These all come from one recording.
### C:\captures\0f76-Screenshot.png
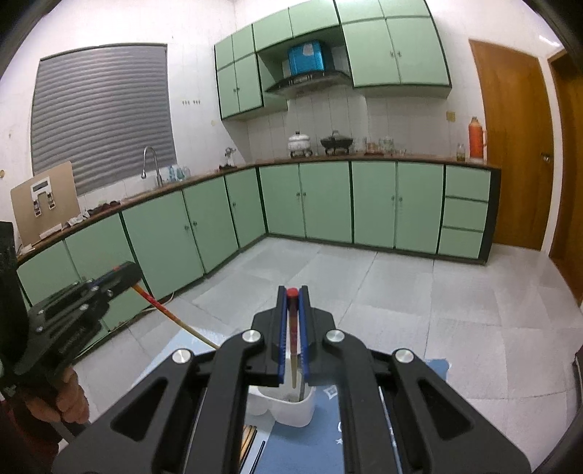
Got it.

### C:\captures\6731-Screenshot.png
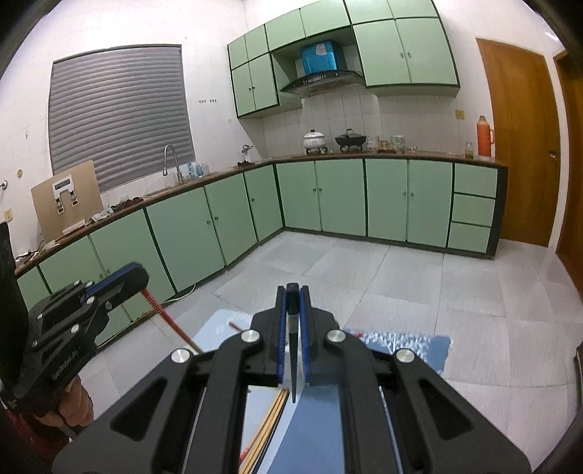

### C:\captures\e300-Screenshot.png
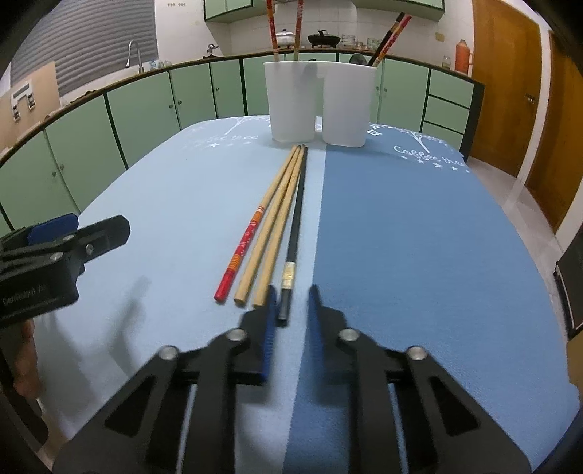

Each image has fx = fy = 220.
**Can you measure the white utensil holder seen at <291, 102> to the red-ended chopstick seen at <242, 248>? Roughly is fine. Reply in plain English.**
A string stretched from the white utensil holder seen at <291, 102> to the red-ended chopstick seen at <242, 248> would measure 0.2 metres.

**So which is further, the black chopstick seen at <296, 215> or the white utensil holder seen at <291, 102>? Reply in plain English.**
Of the black chopstick seen at <296, 215> and the white utensil holder seen at <291, 102>, the one sitting further away is the white utensil holder.

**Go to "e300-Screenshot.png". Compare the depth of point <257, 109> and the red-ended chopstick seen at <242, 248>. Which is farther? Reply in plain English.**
Of point <257, 109> and the red-ended chopstick seen at <242, 248>, the one with the larger depth is point <257, 109>.

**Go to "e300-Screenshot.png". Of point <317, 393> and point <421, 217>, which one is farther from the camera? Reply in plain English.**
Between point <421, 217> and point <317, 393>, the more distant from the lens is point <421, 217>.

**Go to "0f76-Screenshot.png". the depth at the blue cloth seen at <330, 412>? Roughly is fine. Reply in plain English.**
The image puts the blue cloth seen at <330, 412> at a depth of 0.3 metres.

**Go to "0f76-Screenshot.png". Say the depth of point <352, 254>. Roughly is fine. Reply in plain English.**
The depth of point <352, 254> is 1.8 metres.

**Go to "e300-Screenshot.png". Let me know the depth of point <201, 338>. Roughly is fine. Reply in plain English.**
The depth of point <201, 338> is 0.1 metres.

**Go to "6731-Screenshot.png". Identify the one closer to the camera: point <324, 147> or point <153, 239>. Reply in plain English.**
Between point <324, 147> and point <153, 239>, the one closer to the camera is point <153, 239>.

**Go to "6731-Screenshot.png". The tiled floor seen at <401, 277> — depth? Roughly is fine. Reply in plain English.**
The camera is separated from the tiled floor seen at <401, 277> by 1.4 metres.

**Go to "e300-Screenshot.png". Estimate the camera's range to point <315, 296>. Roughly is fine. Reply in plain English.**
Along the camera's viewing axis, point <315, 296> is 0.1 metres out.

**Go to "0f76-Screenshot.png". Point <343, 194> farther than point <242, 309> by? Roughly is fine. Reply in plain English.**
With point <242, 309> set to zero depth, point <343, 194> sits at 0.4 metres.

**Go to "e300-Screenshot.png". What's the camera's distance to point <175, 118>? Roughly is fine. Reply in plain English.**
The distance between the lens and point <175, 118> is 1.3 metres.

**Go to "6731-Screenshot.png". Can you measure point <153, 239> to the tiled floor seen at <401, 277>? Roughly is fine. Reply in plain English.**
Going straight from point <153, 239> to the tiled floor seen at <401, 277> covers 1.7 metres.

